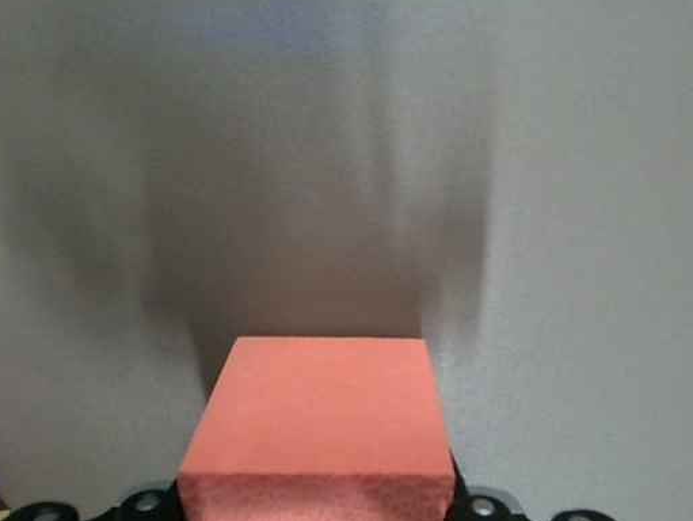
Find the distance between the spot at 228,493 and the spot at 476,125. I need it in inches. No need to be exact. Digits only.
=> 5
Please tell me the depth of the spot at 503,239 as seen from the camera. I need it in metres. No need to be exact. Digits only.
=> 0.16
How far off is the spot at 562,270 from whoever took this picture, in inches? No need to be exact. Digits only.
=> 6
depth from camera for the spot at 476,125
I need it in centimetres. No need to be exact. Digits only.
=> 15
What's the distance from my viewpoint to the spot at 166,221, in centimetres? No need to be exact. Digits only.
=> 16
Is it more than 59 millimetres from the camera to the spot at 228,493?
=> Yes.
